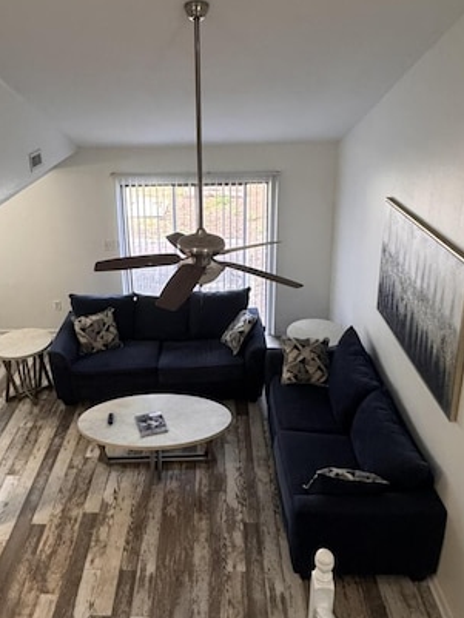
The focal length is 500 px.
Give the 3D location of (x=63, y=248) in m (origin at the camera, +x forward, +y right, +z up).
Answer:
(6.61, -2.31, 0.87)

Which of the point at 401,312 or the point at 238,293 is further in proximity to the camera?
the point at 238,293

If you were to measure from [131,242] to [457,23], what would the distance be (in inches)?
183

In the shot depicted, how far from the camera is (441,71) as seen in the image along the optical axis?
318 centimetres

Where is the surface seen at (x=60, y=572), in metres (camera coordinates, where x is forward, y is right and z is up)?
(3.75, -1.24, -1.82)

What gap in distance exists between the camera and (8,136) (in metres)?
3.67

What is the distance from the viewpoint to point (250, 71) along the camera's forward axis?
3.49m

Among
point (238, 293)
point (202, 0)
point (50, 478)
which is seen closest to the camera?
point (202, 0)

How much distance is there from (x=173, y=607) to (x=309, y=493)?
45.1 inches

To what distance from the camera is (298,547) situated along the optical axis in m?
3.60

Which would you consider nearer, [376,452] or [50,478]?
[376,452]

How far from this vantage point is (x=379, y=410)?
4.00 m

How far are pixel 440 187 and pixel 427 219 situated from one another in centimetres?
29

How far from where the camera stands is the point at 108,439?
4.33m

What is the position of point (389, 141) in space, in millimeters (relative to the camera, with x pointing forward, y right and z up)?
(4298, 1344, 1492)

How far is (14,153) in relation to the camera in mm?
3828

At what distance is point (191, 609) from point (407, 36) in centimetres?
396

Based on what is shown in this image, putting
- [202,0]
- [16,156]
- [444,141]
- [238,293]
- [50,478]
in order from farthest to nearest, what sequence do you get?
[238,293]
[50,478]
[16,156]
[444,141]
[202,0]

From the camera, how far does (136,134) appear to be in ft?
17.8

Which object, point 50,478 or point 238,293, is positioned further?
point 238,293

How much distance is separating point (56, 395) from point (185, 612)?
9.67ft

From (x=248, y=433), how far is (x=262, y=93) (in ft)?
10.6

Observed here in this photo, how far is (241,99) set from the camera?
4.13 meters
